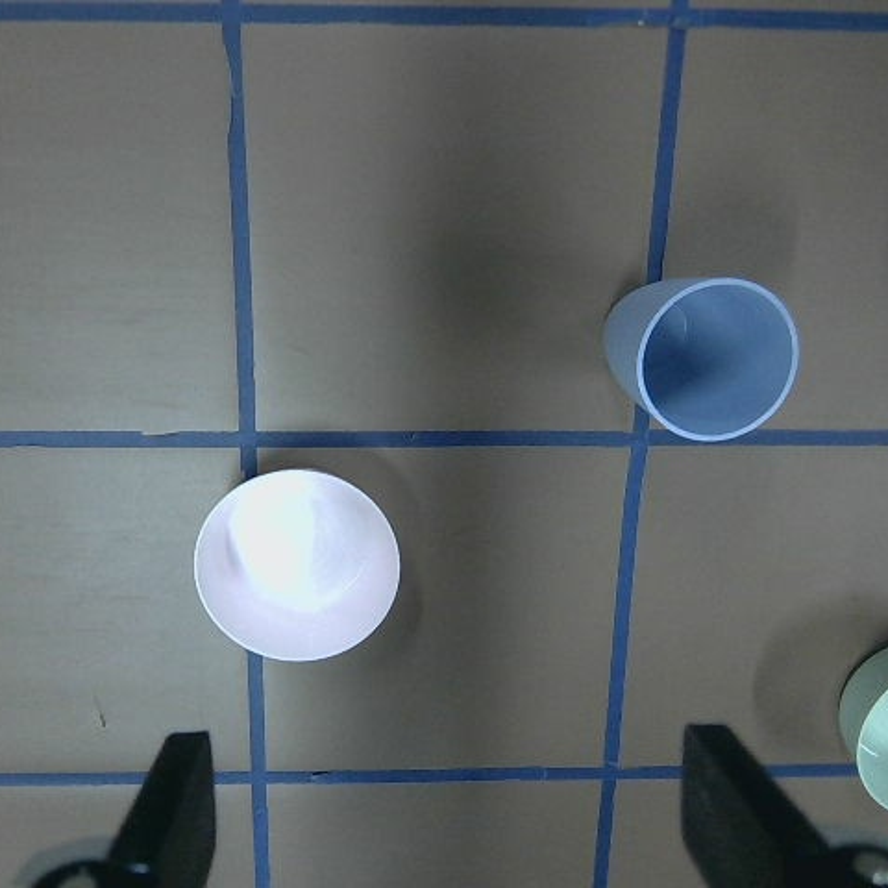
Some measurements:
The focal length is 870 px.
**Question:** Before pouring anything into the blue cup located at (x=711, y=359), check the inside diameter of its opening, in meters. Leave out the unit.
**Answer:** 0.07

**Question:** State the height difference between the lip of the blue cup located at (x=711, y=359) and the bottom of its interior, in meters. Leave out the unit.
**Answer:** 0.09

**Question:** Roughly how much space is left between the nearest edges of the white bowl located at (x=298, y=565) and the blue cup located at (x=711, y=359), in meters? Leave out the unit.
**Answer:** 0.15

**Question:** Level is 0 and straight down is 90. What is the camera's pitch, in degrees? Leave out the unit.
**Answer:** 73

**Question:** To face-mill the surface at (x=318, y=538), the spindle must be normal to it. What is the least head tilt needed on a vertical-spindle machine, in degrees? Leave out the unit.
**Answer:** 3

